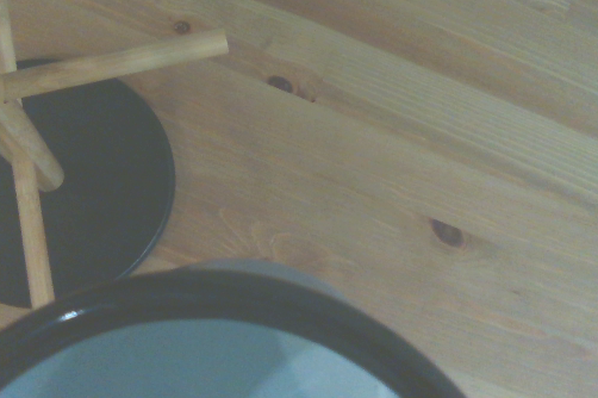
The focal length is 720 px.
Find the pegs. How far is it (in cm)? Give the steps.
Location: (111, 64)
Endpoints: (3, 87), (228, 40)
Apparent size = sqrt((228 - 3)^2 + (87 - 40)^2) = 230 px
Real size: about 8.0 cm
Distance from the camera = focal length * real size / apparent size = 720 * 8.0 / 230 = 25.0 cm
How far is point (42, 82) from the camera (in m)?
0.25
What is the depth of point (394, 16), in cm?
54.5
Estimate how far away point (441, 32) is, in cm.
54.9
